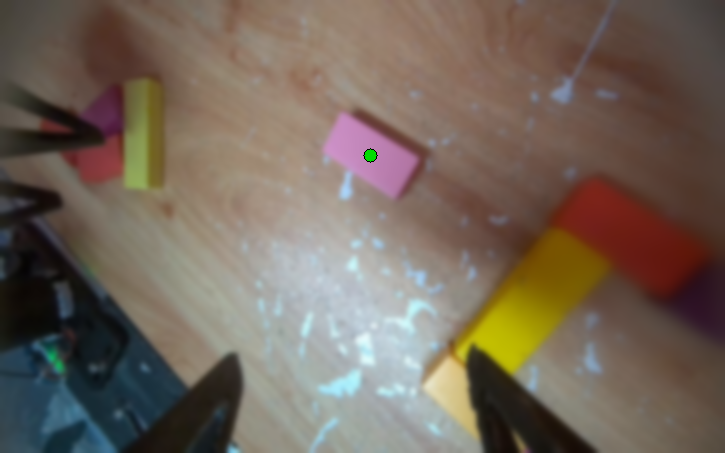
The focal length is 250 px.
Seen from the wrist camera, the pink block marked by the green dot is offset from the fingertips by 0.9 centimeters right.
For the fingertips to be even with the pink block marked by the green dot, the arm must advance 10.2 centimeters.
